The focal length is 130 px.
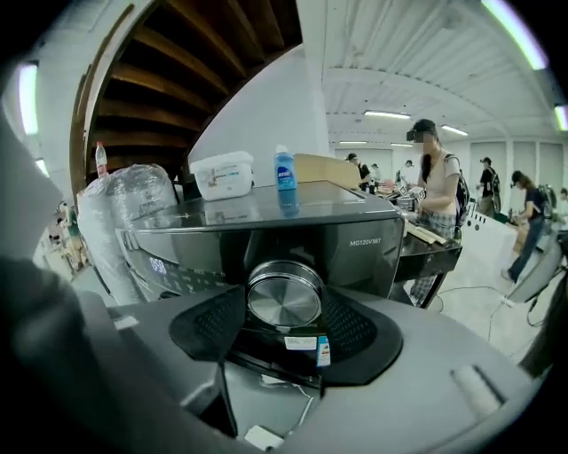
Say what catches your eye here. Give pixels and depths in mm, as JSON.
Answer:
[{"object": "white box", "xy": [223, 175], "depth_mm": 303}, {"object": "blue bottle", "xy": [284, 169], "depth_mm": 323}]

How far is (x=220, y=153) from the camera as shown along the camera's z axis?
1494 mm

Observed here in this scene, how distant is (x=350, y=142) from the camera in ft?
13.816

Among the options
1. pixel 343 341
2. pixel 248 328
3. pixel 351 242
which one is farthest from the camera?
pixel 248 328

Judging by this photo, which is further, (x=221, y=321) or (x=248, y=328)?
(x=248, y=328)

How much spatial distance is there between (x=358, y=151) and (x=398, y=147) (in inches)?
61.78

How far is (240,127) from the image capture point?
1345 millimetres

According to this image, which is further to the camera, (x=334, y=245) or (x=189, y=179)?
(x=189, y=179)

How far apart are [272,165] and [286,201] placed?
4.897 feet

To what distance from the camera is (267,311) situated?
10.3 cm

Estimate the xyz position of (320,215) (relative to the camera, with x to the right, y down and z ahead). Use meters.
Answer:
(0.027, -0.006, 0.099)

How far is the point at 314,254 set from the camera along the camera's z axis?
10.0 cm

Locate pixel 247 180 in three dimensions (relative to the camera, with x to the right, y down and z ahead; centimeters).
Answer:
(-9.4, -10.7, 32.2)

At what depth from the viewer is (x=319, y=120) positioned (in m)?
1.347

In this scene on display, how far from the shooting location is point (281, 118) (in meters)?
1.271

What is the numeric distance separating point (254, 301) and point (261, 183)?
1592mm

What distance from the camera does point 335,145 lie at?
14.484ft

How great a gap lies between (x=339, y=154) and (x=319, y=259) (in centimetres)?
559.9
